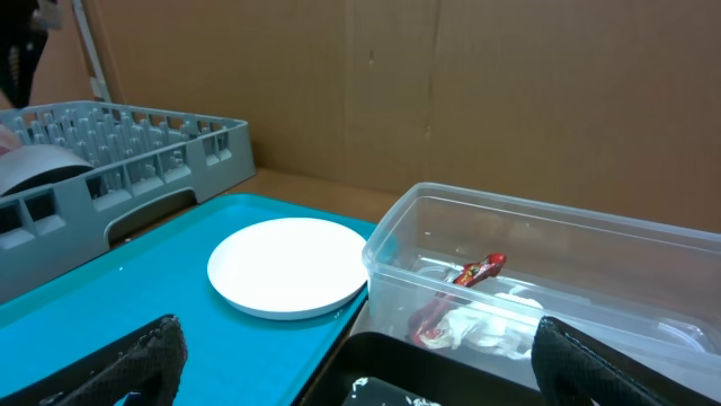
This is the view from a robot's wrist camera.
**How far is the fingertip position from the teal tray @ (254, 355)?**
0.258m from the fingertips.

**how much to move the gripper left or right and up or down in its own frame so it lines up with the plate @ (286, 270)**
It's 0.083m left and 0.175m down in the gripper's frame.

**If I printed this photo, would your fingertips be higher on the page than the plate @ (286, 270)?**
No.

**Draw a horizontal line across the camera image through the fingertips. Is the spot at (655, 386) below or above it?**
The spot at (655, 386) appears below the fingertips in the camera image.

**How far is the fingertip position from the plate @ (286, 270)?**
0.339m from the fingertips.

